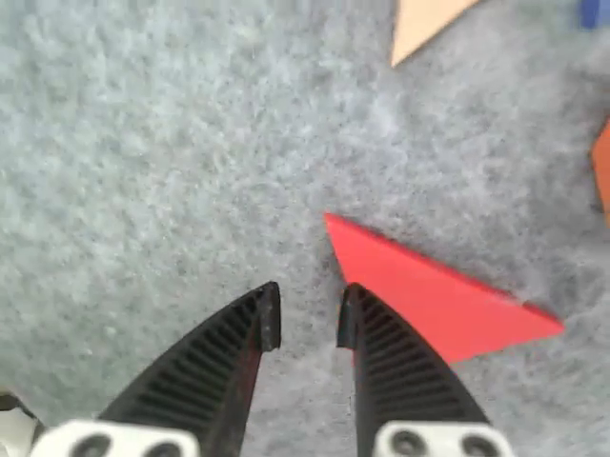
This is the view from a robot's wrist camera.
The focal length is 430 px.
Can you tell me whether the small tan wooden triangle at <424, 19> or the red triangle at <434, 296> is closer to the camera? Use a full sentence. Comparing how far the small tan wooden triangle at <424, 19> and the red triangle at <434, 296> are from the camera, the nearer is the small tan wooden triangle.
please estimate depth for the spot at <32, 61>
Use a full sentence. The spot at <32, 61> appears at a camera distance of 118 mm.
depth of the spot at <597, 131>
Use a full sentence. The z-distance from the camera to the spot at <597, 131> is 132 mm.
Please give distance of the red triangle at <434, 296> from the spot at <597, 131>. Use a full sentence. distance from the red triangle at <434, 296> to the spot at <597, 131> is roughly 72 mm
Is the camera closer to the spot at <492, 193> than to the spot at <355, 25>? Answer yes or no. no
Looking at this photo, what's the depth of the spot at <225, 113>? Use a full sentence. The scene depth at the spot at <225, 113> is 126 mm.
The spot at <505, 75> is how far from the camera? Use a full sentence. From the viewpoint of this photo, the spot at <505, 75> is 124 mm away.
Estimate depth: the spot at <191, 299>. Use a full sentence. The distance from the camera to the spot at <191, 299> is 153 mm.
